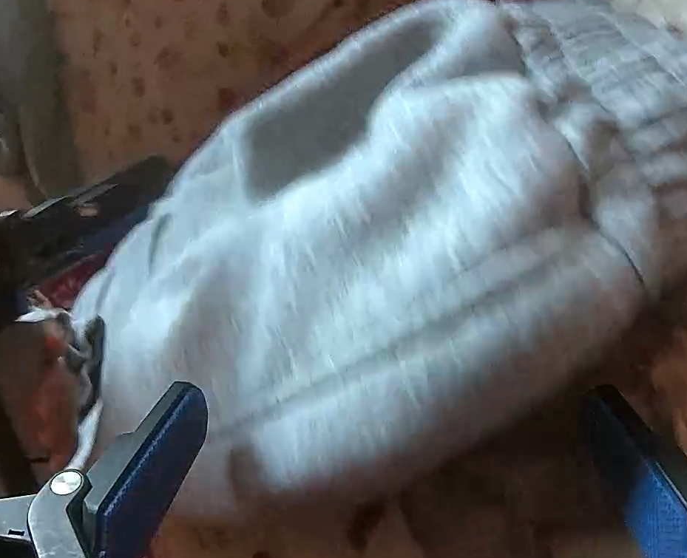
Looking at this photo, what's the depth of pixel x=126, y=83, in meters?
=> 0.474 m.
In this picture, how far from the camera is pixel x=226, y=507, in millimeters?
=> Looks like 131 mm.
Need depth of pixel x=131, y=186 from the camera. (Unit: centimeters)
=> Looks like 15.2 cm.
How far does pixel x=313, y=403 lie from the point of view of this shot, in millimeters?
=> Maybe 109 mm.
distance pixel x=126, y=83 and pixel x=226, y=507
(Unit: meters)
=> About 0.516 m apart.
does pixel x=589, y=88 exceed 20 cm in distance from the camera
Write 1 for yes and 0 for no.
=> 0
